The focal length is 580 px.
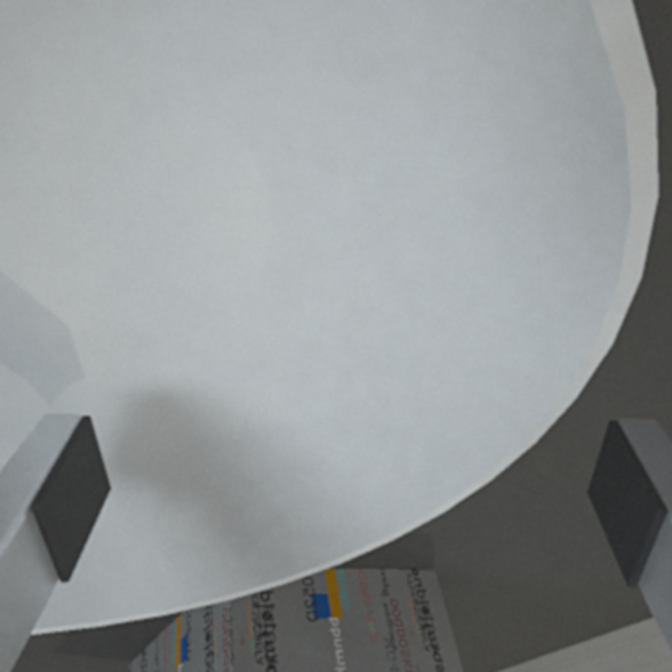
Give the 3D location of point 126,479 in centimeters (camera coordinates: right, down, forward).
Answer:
(-4.7, 3.2, 13.6)

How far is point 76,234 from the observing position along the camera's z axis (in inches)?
3.93

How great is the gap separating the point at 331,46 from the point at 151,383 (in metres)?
0.087

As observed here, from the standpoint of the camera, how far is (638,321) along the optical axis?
15.9 centimetres

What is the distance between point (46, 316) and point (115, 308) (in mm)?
13

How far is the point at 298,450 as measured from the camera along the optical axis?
13.3 centimetres

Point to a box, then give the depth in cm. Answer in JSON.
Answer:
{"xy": [308, 669], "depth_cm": 23.1}

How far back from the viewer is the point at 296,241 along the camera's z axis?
0.357 feet

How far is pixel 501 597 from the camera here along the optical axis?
361 mm

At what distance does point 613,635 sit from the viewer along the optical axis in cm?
52.5

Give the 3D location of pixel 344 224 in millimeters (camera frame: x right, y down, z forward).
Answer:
(2, -20, 104)

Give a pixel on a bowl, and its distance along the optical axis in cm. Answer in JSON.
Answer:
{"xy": [250, 183], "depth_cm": 9.8}

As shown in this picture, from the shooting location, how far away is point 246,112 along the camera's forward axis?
87mm

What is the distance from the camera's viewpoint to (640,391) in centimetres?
19.1
